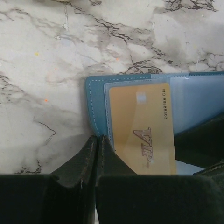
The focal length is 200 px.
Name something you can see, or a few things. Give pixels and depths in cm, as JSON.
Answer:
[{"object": "tan credit card", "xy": [145, 130], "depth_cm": 16.2}, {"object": "teal card holder", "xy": [128, 84], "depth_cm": 16.0}]

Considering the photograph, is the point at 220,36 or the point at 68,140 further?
the point at 220,36

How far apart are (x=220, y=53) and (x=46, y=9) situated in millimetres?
171

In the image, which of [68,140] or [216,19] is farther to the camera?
[216,19]

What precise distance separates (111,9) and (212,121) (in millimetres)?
124

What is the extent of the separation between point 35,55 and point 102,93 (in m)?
0.053

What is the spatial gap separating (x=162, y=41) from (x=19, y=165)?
152 millimetres

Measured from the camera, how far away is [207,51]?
20.0 cm

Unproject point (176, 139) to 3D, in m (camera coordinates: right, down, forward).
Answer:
(0.055, 0.024, 0.174)

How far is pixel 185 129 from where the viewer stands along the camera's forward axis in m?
0.182

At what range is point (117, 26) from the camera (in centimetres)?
16.0

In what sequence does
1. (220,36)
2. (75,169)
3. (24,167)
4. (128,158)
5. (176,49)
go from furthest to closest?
(220,36) > (176,49) > (128,158) > (24,167) > (75,169)

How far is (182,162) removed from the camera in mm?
185

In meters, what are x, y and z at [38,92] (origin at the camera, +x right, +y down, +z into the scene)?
(-0.051, -0.014, 0.140)

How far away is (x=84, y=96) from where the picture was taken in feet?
0.501

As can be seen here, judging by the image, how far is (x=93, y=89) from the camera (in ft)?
0.492

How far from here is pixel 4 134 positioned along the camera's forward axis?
13.2cm

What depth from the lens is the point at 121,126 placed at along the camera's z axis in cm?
15.7
